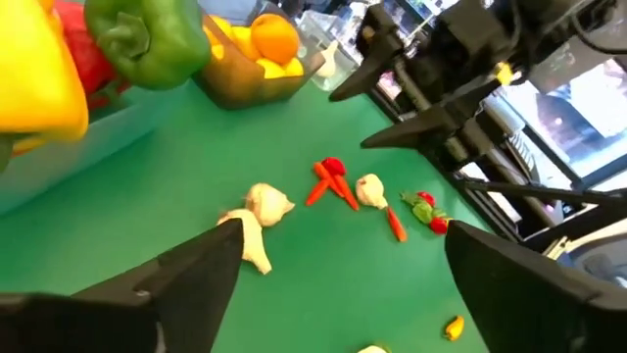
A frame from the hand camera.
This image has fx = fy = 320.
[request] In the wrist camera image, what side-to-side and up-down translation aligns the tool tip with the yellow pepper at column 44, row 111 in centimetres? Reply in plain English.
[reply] That's 13.0 centimetres left and 3.6 centimetres up.
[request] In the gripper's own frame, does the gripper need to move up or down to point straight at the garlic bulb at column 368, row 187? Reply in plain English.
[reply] Move the gripper down.
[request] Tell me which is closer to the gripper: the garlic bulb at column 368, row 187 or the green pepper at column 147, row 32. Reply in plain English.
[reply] Closer one's the green pepper.
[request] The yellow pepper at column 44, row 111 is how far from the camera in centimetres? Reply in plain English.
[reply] I'd say 13.9 centimetres.
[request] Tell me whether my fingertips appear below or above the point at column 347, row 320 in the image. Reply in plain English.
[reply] In the image, the fingertips are above the point at column 347, row 320.
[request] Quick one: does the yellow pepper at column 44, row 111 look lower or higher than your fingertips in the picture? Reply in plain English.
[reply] In the picture, the yellow pepper at column 44, row 111 appears higher than the fingertips.
